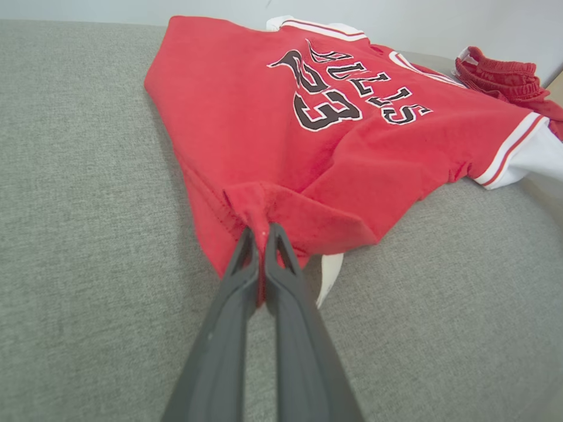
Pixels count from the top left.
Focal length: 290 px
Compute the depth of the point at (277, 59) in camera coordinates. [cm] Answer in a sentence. That's 22.8 cm.
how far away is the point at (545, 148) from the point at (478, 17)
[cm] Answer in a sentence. I'd say 73.5 cm.
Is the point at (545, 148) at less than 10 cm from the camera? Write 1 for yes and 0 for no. 0
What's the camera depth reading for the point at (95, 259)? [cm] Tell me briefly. 11.8 cm, roughly.
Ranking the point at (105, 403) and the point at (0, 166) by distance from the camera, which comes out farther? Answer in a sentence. The point at (0, 166) lies farther out.
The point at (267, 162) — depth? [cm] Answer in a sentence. Its depth is about 16.2 cm.
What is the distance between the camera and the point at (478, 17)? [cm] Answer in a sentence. That's 75.5 cm.
